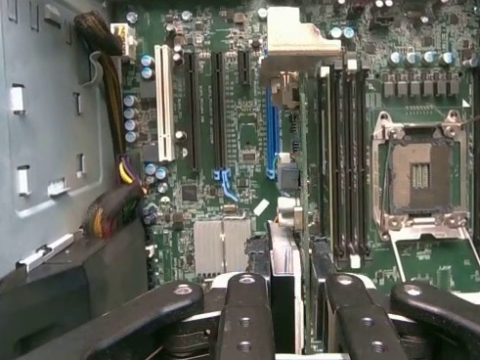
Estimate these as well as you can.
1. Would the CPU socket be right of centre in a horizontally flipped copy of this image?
no
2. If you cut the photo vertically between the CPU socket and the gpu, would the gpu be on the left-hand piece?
yes
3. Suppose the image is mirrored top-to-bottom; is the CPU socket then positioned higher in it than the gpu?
no
